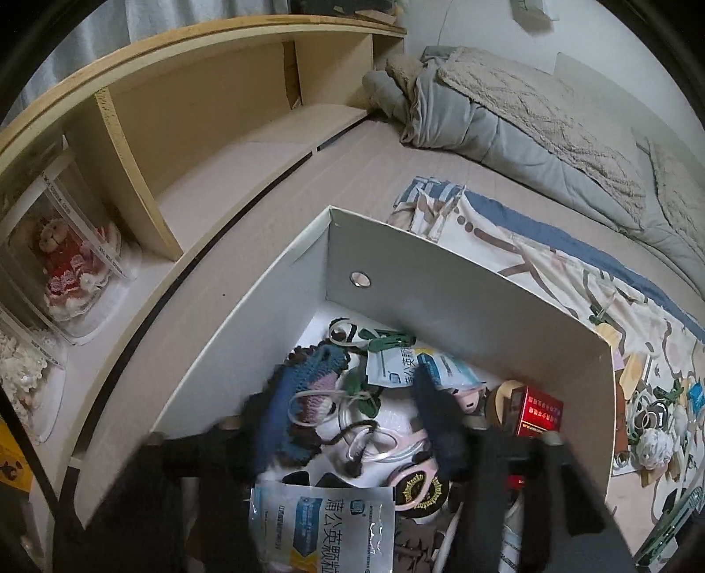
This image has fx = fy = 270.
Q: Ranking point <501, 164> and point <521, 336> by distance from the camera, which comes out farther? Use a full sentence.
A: As for point <501, 164> and point <521, 336>, the farther away is point <501, 164>.
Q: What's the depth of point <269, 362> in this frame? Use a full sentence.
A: From where the picture was taken, point <269, 362> is about 196 millimetres away.
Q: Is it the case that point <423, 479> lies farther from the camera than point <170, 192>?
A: no
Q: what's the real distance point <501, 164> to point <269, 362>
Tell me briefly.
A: Straight-line distance, point <501, 164> to point <269, 362>: 615 millimetres.
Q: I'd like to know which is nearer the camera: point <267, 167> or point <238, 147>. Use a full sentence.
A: For point <267, 167> versus point <238, 147>, closer to the camera is point <267, 167>.
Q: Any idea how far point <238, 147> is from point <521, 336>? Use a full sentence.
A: The direct distance between point <238, 147> and point <521, 336> works out to 639 millimetres.
